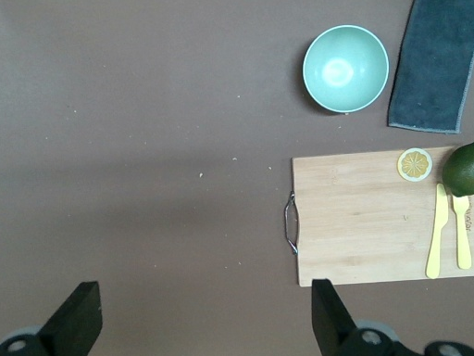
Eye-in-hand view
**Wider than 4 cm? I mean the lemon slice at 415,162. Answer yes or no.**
yes

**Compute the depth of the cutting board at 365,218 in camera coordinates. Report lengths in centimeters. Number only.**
62.6

